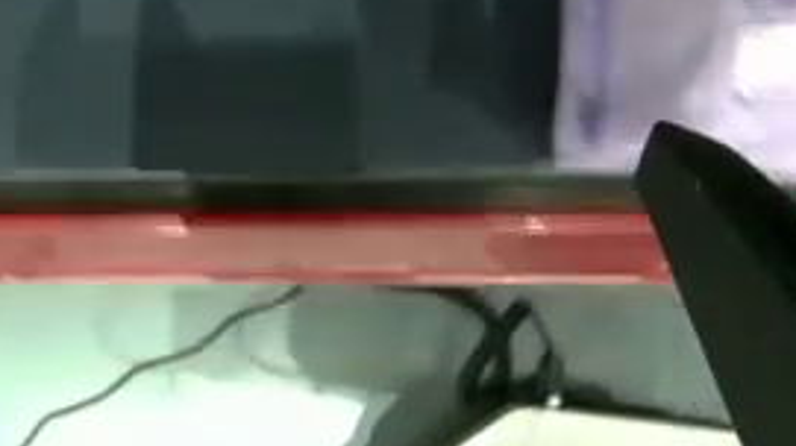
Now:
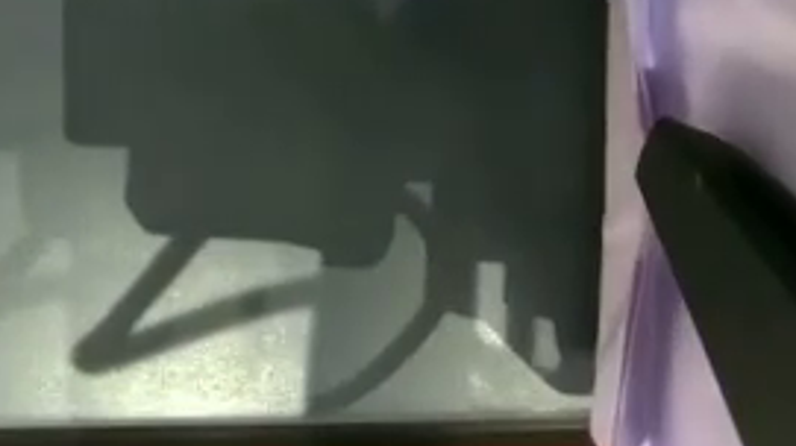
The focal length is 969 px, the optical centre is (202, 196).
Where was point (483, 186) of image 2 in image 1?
out of view
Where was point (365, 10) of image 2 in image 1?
out of view
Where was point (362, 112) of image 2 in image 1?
out of view
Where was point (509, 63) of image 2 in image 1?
out of view
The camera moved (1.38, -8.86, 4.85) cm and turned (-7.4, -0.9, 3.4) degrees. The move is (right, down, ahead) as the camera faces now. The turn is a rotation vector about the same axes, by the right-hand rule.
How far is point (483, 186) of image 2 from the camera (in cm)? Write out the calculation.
Same point in image 1: out of view, so can't triangulate
Estimated depth: about 19.9 cm
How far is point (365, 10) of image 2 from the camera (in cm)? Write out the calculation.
Same point in image 1: out of view, so can't triangulate
Estimated depth: about 19.9 cm
